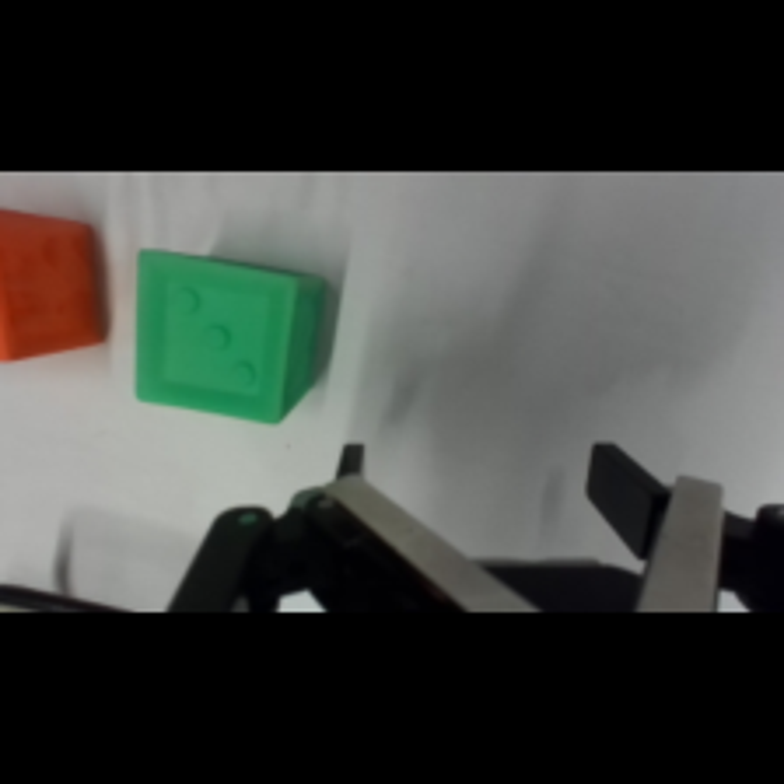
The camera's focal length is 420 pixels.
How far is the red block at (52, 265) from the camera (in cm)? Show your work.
Actual size ≈ 5.3 cm
Edge pixels: (52, 218), (52, 351)
Apparent size = 351 − 218 = 133 px
Depth = focal length × actual size ÷ apparent size = 420 × 5.3 ÷ 133 = 16.7 cm
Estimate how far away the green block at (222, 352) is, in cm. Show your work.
Actual size ≈ 5.1 cm
Edge pixels: (213, 410), (237, 265)
Apparent size = √((237 − 213)² + (410 − 265)²) = 147 px
Depth = focal length × actual size ÷ apparent size = 420 × 5.1 ÷ 147 = 14.6 cm
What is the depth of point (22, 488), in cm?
21.4
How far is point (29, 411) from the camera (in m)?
0.204
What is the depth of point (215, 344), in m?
0.146
